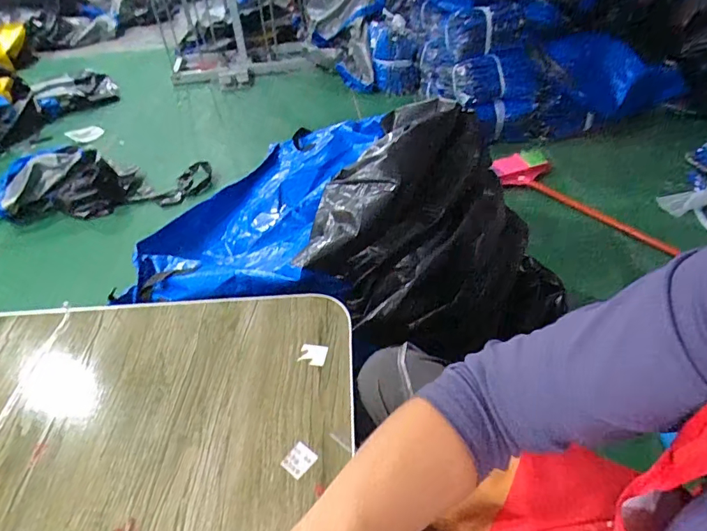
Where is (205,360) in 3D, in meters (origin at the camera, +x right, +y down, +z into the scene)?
(-0.183, 0.118, 0.573)

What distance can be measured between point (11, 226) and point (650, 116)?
2.913 metres

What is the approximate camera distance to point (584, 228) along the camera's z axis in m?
1.650

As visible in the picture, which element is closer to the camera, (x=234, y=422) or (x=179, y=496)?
(x=179, y=496)

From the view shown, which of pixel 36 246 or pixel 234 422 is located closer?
pixel 234 422

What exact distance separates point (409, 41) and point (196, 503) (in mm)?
2506

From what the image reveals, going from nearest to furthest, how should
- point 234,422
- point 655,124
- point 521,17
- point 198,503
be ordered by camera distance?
1. point 198,503
2. point 234,422
3. point 521,17
4. point 655,124

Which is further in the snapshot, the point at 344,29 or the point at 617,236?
the point at 344,29

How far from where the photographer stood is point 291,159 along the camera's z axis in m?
1.266

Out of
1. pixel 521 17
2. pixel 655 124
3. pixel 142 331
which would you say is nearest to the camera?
pixel 142 331

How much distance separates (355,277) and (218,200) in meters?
0.534

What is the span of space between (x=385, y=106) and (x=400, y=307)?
2352 millimetres

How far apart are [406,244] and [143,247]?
53.6cm

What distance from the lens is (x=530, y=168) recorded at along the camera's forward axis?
1.822 meters

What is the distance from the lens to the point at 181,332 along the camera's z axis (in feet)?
2.031

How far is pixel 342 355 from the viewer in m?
0.568

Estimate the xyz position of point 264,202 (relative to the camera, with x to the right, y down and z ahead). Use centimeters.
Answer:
(-21.2, -14.9, 110.1)

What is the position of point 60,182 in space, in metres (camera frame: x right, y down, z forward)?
(-1.054, -0.298, 1.668)

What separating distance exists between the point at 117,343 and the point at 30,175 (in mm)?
1340

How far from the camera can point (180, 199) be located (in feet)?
5.586

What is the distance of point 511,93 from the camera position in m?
2.035

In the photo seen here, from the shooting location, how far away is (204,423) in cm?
50.8

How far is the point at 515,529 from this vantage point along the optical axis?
0.451 meters
